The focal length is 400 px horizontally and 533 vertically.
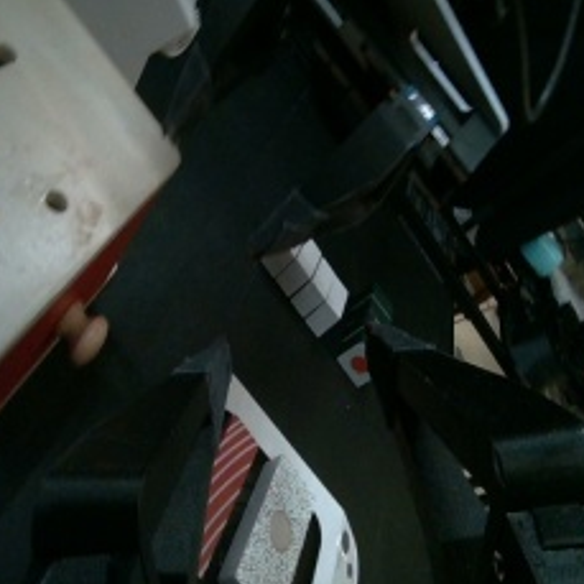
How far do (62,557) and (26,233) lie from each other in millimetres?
117

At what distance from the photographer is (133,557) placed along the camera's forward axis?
0.225 feet

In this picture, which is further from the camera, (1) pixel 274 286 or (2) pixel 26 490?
(1) pixel 274 286

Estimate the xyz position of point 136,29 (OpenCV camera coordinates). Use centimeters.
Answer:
(-9.9, -12.6, 25.2)

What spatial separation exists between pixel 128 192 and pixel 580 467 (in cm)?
18.5

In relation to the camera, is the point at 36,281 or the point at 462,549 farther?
the point at 36,281

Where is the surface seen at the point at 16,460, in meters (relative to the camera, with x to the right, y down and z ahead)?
(-0.140, 0.064, 0.202)

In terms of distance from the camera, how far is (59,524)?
2.69 inches

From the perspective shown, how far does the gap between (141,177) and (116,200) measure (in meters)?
0.019

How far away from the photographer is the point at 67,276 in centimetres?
15.7

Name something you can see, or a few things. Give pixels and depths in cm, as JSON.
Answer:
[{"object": "drawer", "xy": [42, 174], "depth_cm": 16.5}]

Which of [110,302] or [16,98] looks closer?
[16,98]

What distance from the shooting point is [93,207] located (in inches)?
6.87

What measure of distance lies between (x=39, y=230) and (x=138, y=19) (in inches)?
5.68

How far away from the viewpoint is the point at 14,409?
0.208 metres

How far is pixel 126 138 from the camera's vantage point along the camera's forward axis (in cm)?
20.0

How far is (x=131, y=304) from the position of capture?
0.272 meters

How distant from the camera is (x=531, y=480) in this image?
0.071 metres
